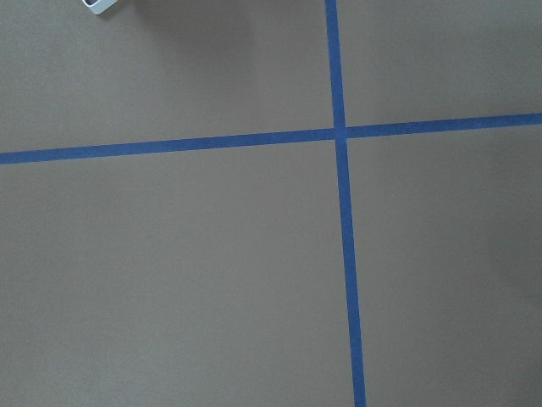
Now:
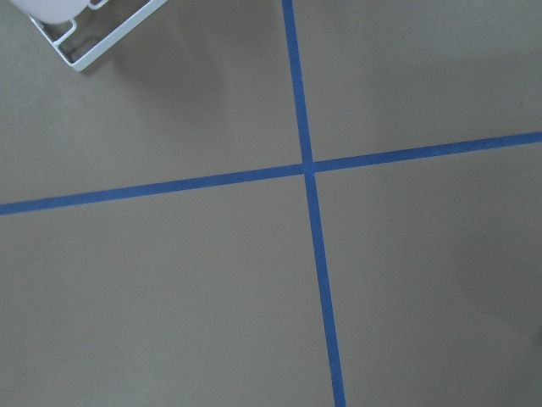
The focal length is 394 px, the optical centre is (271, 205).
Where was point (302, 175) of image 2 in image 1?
[333, 141]
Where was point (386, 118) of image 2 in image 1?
[427, 84]
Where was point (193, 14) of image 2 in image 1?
out of view
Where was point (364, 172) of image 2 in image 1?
[399, 141]
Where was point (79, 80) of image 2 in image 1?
[96, 24]
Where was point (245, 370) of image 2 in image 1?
[260, 342]
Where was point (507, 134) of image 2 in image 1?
out of view
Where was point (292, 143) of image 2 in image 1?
[324, 105]
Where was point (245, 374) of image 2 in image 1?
[260, 346]
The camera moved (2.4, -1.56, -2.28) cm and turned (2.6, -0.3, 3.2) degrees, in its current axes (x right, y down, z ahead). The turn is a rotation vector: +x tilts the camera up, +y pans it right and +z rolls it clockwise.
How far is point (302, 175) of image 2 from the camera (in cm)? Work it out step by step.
Match in image 1: (333, 141)
Lens distortion: small
Without the rotation = (333, 141) rotated by (-2.6, 0.3, -3.2) degrees = (332, 156)
Shift in x = 332 - 302 = 30 px
Pixels from centre = 332 - 271 = 61 px
Depth = (focal length * move right - pixels from centre * move ahead) / shift = (394 * 2.4 - 61 * (-2.28)) / 30 = (945.6 - (-139.08)) / 30 = 1084.68 / 30 = 36.2 cm
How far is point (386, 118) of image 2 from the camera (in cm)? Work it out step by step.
Match in image 1: (427, 84)
Lens distortion: small
Without the rotation = (427, 84) rotated by (-2.6, 0.3, -3.2) degrees = (421, 95)
Shift in x = 421 - 386 = 35 px
Pixels from centre = 421 - 271 = 150 px
Depth = (focal length * move right - pixels from centre * move ahead) / shift = (394 * 2.4 - 150 * (-2.28)) / 35 = (945.6 - (-342)) / 35 = 1287.6 / 35 = 36.8 cm
